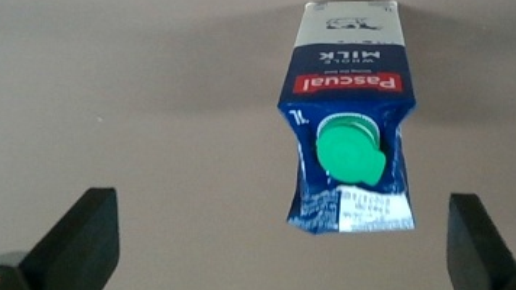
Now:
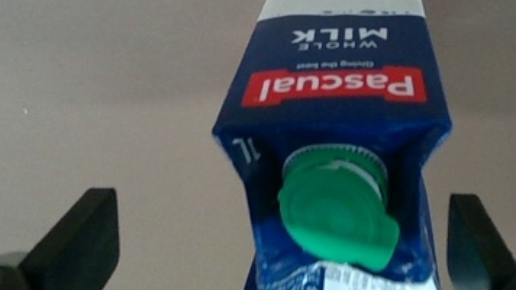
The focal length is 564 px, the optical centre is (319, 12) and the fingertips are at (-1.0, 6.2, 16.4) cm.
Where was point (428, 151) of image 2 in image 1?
[401, 118]
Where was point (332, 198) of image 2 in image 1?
[347, 144]
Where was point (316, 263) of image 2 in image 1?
[336, 188]
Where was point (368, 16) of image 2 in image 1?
[368, 44]
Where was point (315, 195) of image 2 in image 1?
[337, 142]
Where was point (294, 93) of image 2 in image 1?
[324, 86]
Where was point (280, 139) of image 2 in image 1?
[317, 111]
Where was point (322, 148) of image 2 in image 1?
[341, 116]
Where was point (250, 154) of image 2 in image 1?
[299, 120]
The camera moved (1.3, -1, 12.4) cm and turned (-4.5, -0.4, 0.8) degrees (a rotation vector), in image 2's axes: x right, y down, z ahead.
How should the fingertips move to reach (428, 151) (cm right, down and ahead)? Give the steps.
In image 1: (401, 118)
Lens distortion: small
Without the rotation = (401, 118) rotated by (4.5, 0.4, -0.8) degrees = (405, 72)
Parallax in y = 72 - 151 = -79 px
Pixels from centre = 72 - 12 = 60 px
Depth = (focal length · move down - pixels from centre · move ahead) / parallax = (564 · (-1) - 60 · 12.4) / (-79) = (-564 - 744) / (-79) = -1308 / (-79) = 16.6 cm
Right of the camera = (x - centre x) · depth / focal length = (428 - 319) · 16.6 / 564 = 3.2 cm
Down from the camera = (y - centre y) · depth / focal length = (151 - 12) · 16.6 / 564 = 4.1 cm
From the fingertips = (right, down, depth) - fingertips = (3.2, 4.1, 16.6) - (-1.0, 6.2, 16.4) = (4.2, -2.1, 0.2) cm
Is that point where the fingertips would close? no
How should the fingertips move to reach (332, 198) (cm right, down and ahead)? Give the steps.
In image 1: (347, 144)
Lens distortion: small
Without the rotation = (347, 144) rotated by (4.5, 0.4, -0.8) degrees = (352, 98)
Parallax in y = 98 - 198 = -100 px
Pixels from centre = 98 - 12 = 86 px
Depth = (focal length · move down - pixels from centre · move ahead) / parallax = (564 · (-1) - 86 · 12.4) / (-100) = (-564 - 1066.4) / (-100) = -1630.4 / (-100) = 16.3 cm
Right of the camera = (x - centre x) · depth / focal length = (332 - 319) · 16.3 / 564 = 0.4 cm
Down from the camera = (y - centre y) · depth / focal length = (198 - 12) · 16.3 / 564 = 5.4 cm
From the fingertips = (right, down, depth) - fingertips = (0.4, 5.4, 16.3) - (-1.0, 6.2, 16.4) = (1.4, -0.8, -0.1) cm
Is that point where the fingertips would close? yes
